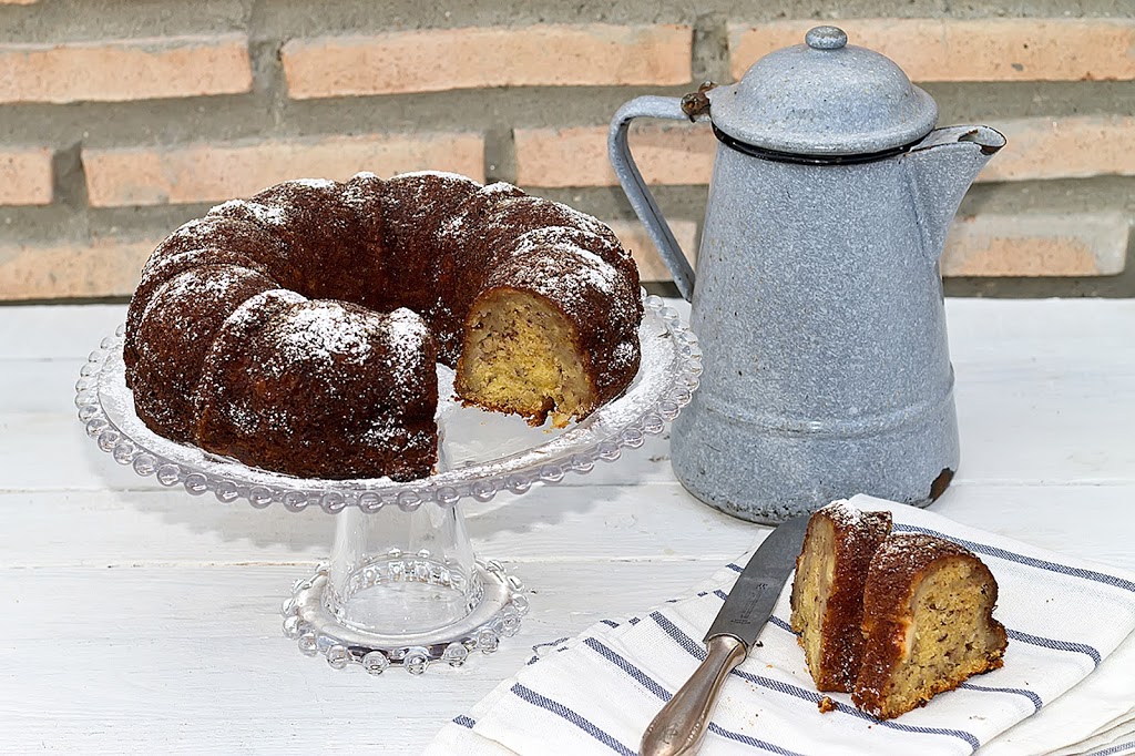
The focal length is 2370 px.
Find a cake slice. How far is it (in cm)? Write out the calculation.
Position in the image: (836, 589)
Edge pixels: (821, 690), (847, 503)
Size in the image = √((847 - 821)² + (690 - 503)²) = 189 px
Physical size ≈ 8.2 cm
Depth = focal length × physical size / size in the image = 2370 × 8.2 / 189 = 102.8 cm
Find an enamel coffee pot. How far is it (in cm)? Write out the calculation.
Position in the image: (817, 282)
Edge pixels: (810, 510), (820, 27)
Size in the image = √((820 - 810)² + (510 - 27)²) = 483 px
Physical size ≈ 23.5 cm
Depth = focal length × physical size / size in the image = 2370 × 23.5 / 483 = 115.3 cm
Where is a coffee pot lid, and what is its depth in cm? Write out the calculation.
Position in the image: (824, 101)
Edge pixels: (706, 94), (933, 101)
Size in the image = √((933 - 706)² + (101 - 94)²) = 227 px
Physical size ≈ 10.7 cm
Depth = focal length × physical size / size in the image = 2370 × 10.7 / 227 = 111.7 cm
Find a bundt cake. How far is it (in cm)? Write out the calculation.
Position in the image: (377, 322)
Edge pixels: (128, 348), (635, 289)
Size in the image = √((635 - 128)² + (348 - 289)²) = 510 px
Physical size ≈ 23.0 cm
Depth = focal length × physical size / size in the image = 2370 × 23.0 / 510 = 106.9 cm
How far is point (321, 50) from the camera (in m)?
1.423
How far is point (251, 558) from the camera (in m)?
1.183
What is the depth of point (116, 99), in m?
1.452
